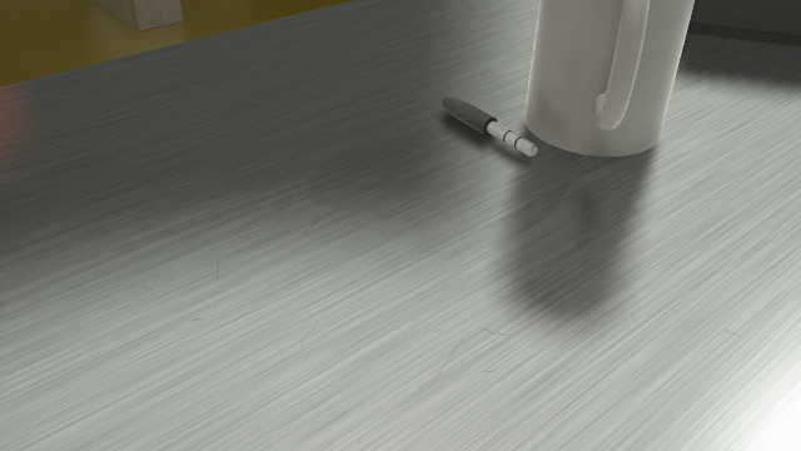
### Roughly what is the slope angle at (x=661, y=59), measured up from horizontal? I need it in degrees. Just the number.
90

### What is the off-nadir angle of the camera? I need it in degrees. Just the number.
55

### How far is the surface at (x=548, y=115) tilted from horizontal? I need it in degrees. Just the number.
90

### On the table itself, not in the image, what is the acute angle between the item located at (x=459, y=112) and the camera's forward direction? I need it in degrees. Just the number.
38

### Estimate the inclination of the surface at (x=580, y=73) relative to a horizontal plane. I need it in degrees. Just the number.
90

